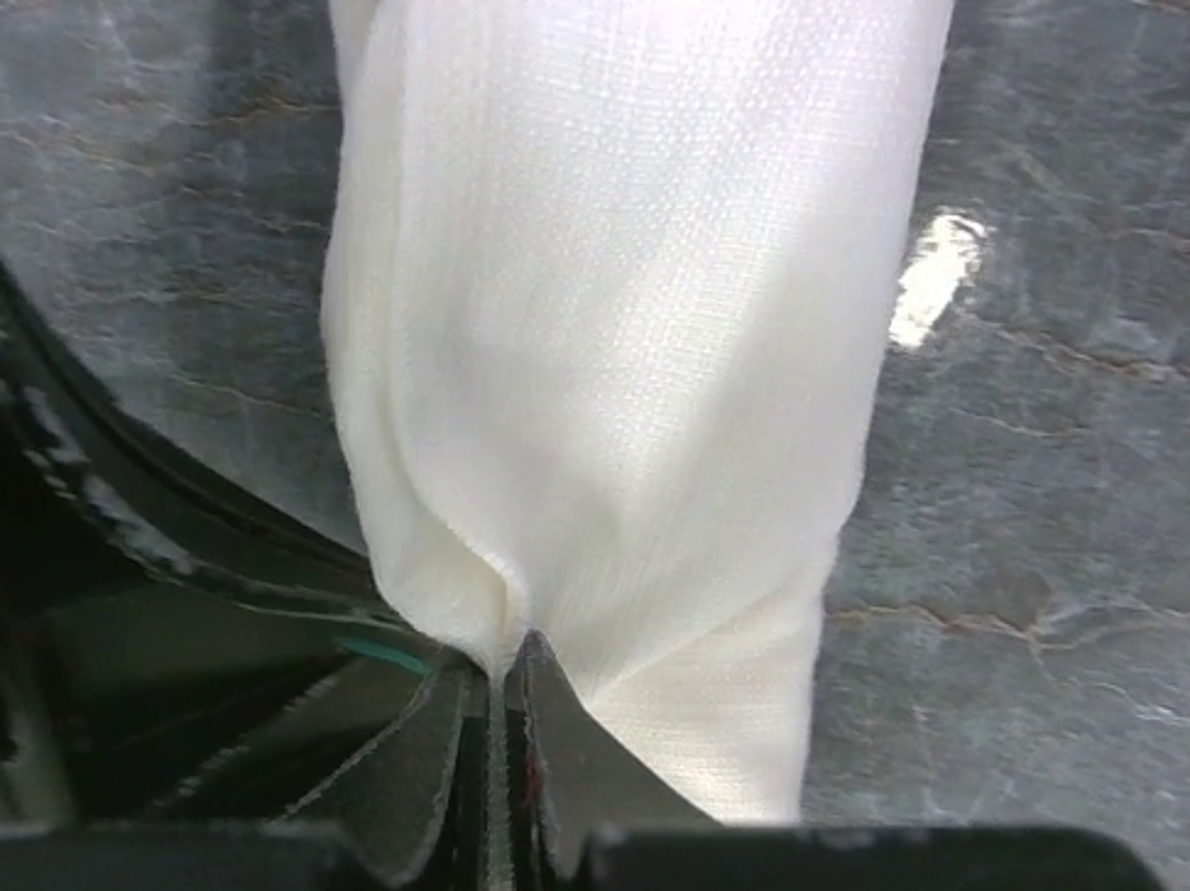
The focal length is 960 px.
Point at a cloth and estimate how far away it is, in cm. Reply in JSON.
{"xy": [632, 145], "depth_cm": 11.4}
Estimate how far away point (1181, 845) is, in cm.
17.0
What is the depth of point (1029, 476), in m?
0.150
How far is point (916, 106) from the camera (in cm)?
11.4
